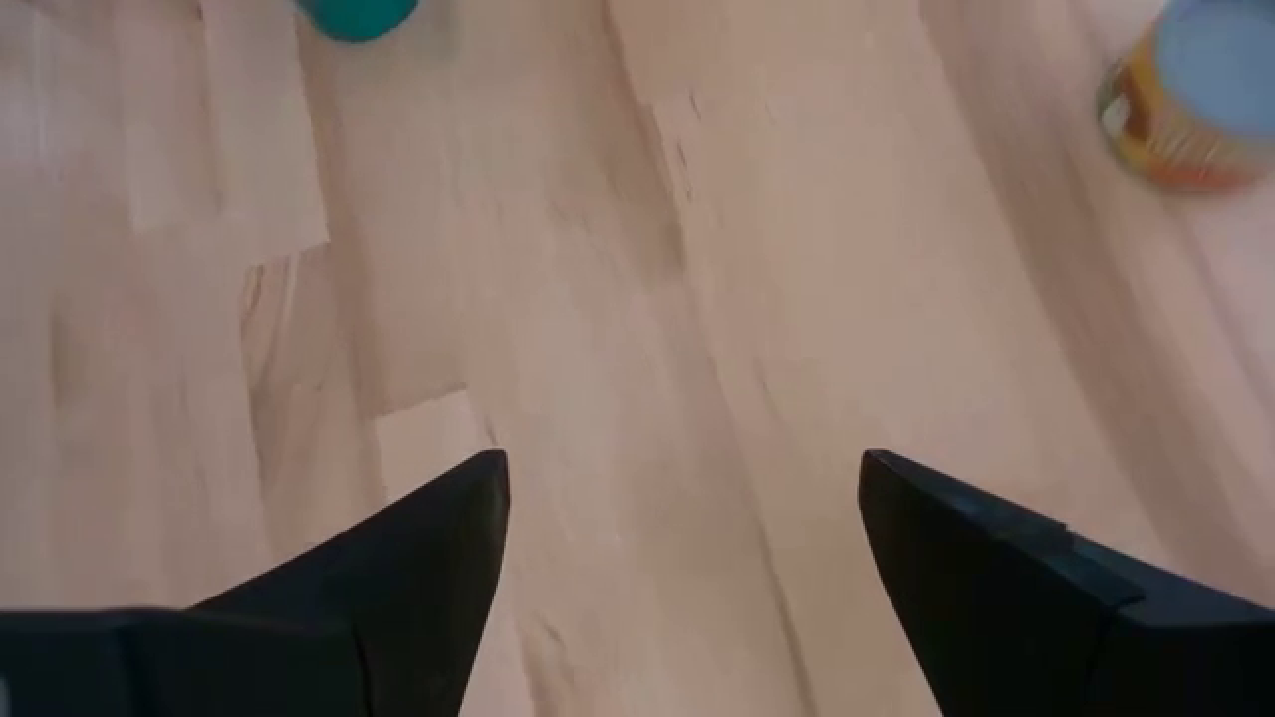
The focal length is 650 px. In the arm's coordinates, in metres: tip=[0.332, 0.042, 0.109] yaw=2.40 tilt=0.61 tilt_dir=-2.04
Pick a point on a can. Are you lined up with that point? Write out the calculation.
Can: at (1188, 88)
Where the gripper would land if lowered straight down: (724, 494)
Offset right in the picture: about 0.145 m
Offset up in the picture: about 0.120 m
Picture right, in the arm's axes = (cos(yaw), sin(yaw)) = (cos(2.40), sin(2.40)) = (-0.737, 0.675)
Picture up, in the arm's axes = (-sin(yaw), cos(yaw)) = (-0.675, -0.737)
Move = offset right * picture right + offset up * picture up = 0.145 * (-0.737, 0.675) + 0.120 * (-0.675, -0.737) = (-0.188, 0.009) m
Target = tip + move = (0.332, 0.042) + (-0.188, 0.009) = (0.144, 0.051) m
Length of the move = sqrt((-0.188)^2 + 0.009^2) = 0.188 m
Lined up (within 0.02 m)? 0.188 >= 0.02, so no
